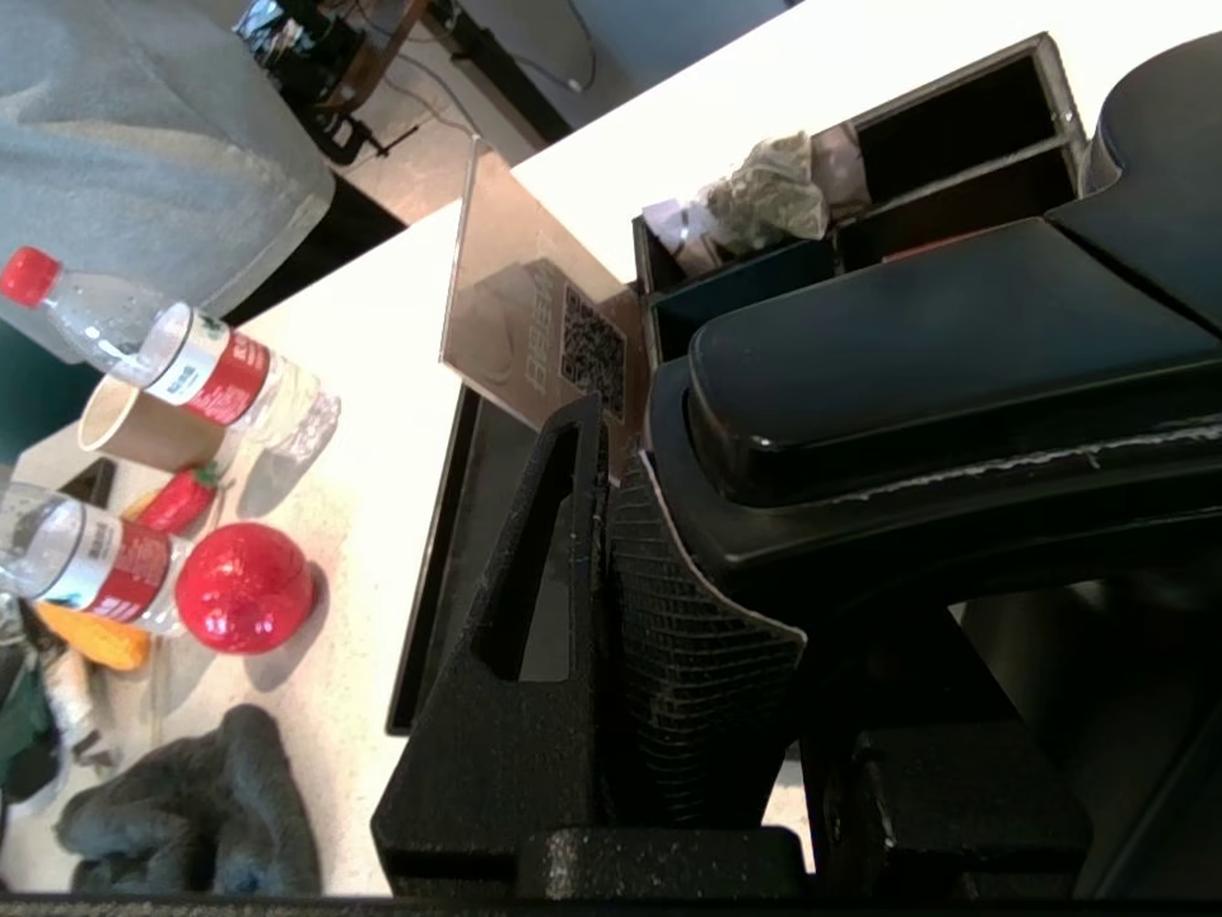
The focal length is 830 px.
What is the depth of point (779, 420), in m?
0.071
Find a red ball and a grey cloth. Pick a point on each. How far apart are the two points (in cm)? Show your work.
Red ball: at (245, 590), depth ≈ 47.9 cm
Grey cloth: at (75, 129), depth ≈ 78.8 cm
Gap in the image plane ≈ 50.2 cm
Depth gap = 78.8 − 47.9 = 30.9 cm
Straight-line distance = √(gap in the image plane² + depth gap²) = √(50.2² + 30.9²) = 58.9 cm
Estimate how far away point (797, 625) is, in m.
0.074
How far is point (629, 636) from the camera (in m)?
0.086
